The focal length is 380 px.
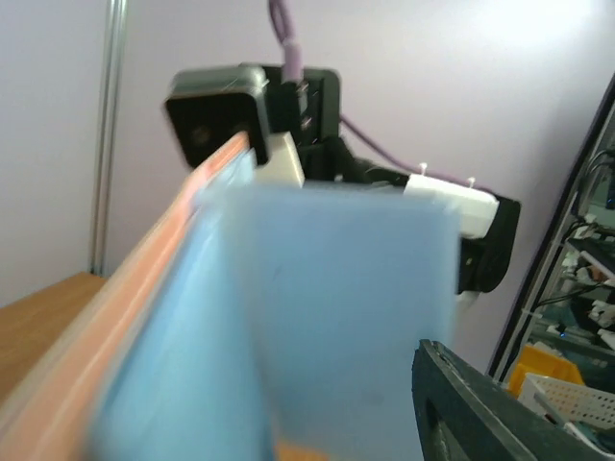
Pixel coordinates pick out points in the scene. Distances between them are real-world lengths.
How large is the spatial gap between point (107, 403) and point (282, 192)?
6.5 cm

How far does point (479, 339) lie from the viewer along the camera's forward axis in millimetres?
826

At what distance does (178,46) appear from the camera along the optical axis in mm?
803

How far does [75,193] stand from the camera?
2.808 feet

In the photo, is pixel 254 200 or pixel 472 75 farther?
pixel 472 75

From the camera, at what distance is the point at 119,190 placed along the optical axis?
3.015 ft

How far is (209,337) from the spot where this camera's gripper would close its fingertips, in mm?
26

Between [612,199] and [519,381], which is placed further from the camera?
[519,381]

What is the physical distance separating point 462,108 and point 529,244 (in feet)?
1.02

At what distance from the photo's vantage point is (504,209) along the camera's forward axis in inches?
17.03

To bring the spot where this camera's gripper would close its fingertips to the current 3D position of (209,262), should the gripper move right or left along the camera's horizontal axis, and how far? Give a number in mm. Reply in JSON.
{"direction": "left", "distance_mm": 25}

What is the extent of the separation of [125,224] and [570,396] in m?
1.08

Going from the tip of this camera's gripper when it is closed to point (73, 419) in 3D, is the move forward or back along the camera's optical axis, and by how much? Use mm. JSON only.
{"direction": "back", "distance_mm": 40}

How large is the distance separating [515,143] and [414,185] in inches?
20.27

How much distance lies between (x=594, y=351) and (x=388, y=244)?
4.586ft

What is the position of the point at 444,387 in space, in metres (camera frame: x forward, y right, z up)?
(0.078, 0.029, -0.033)

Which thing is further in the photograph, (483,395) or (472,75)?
(472,75)

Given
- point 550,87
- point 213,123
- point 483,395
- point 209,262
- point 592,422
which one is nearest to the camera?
point 483,395

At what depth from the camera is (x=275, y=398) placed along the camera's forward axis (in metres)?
0.13

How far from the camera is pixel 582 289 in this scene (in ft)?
2.44

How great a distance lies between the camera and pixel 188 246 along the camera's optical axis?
92 millimetres

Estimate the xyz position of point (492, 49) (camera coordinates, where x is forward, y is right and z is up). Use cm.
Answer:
(69.0, 34.8, 33.0)

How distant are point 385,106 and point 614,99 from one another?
0.40 m

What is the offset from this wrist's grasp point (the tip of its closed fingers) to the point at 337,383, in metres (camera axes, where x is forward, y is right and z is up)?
(0.029, 0.010, -0.018)

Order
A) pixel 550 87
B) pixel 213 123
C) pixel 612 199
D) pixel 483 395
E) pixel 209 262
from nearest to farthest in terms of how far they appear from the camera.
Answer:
pixel 483 395, pixel 209 262, pixel 213 123, pixel 612 199, pixel 550 87

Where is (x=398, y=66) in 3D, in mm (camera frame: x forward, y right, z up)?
(727, 182, 313)

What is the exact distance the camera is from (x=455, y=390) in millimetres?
72
